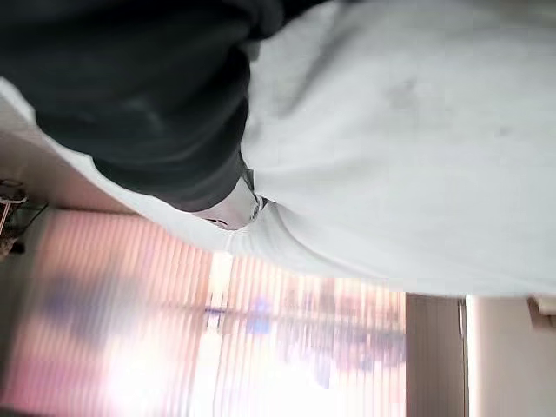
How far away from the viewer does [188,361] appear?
183.0 centimetres

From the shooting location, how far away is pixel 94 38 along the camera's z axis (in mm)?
118
